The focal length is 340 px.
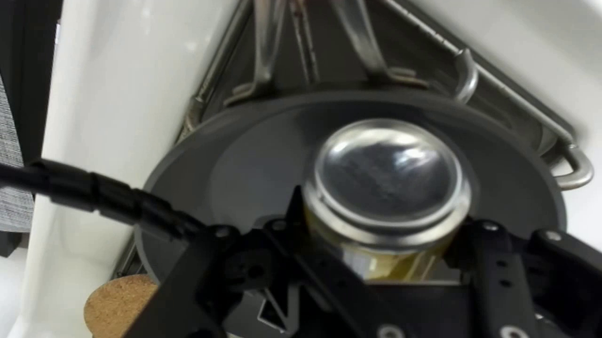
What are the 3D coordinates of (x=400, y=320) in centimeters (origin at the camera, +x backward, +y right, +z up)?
(-7.3, 2.0, -3.2)

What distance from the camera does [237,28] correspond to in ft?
0.60

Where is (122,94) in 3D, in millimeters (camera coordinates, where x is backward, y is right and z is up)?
(-208, -109, 46)

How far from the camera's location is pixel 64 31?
184 mm

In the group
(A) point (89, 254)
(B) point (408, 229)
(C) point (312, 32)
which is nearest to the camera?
(B) point (408, 229)

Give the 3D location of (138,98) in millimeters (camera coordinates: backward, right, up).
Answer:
(-209, -100, 44)

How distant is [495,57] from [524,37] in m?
0.01

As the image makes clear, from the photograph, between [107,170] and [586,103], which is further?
[107,170]

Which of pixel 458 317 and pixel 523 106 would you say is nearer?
pixel 458 317

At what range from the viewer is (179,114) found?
0.21m

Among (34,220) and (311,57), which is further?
(34,220)

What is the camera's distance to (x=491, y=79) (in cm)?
18.6

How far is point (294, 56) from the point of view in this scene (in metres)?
0.18

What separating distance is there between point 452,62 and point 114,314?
0.32m

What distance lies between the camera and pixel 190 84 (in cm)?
20.2

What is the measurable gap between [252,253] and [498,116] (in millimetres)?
167

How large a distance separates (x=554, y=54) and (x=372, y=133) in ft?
0.39

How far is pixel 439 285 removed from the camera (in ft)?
0.32

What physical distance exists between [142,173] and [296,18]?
0.16 metres

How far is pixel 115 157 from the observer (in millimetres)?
239

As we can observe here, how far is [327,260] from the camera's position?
0.10 m

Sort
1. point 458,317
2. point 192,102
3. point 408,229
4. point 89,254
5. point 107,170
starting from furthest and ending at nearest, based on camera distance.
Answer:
point 89,254
point 107,170
point 192,102
point 408,229
point 458,317

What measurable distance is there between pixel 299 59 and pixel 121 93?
11.0 cm
